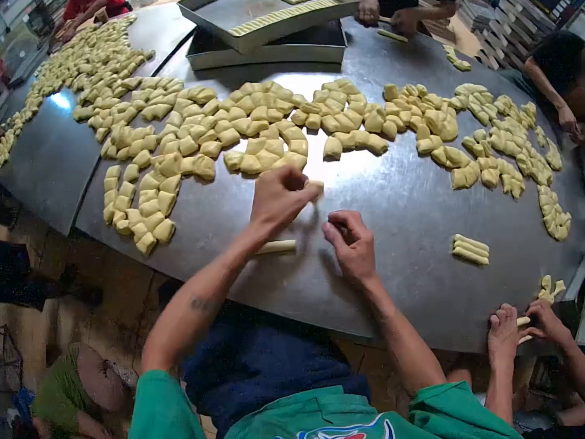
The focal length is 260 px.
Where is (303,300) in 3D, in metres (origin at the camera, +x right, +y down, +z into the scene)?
(0.017, 0.134, 0.407)

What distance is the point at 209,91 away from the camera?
1.702ft

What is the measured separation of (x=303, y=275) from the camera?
0.427 metres

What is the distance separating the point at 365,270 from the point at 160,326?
0.298m

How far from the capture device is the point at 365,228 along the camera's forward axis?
1.291 ft

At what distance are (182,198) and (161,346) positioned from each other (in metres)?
0.292

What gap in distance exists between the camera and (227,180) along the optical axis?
471 mm

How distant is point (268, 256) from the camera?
0.431m

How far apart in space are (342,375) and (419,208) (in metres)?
0.354

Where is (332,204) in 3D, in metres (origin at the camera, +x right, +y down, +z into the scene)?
(0.074, -0.029, 0.466)

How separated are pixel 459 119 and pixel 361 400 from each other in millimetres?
708

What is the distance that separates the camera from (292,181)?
38.0cm

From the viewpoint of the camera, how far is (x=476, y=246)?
41.6cm

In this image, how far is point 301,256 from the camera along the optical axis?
17.25 inches

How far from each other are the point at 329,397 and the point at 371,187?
399 millimetres

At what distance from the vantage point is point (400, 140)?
1.649ft

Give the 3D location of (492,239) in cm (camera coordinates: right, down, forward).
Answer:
(44.2, 4.1, 43.8)

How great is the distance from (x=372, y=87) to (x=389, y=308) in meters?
0.508
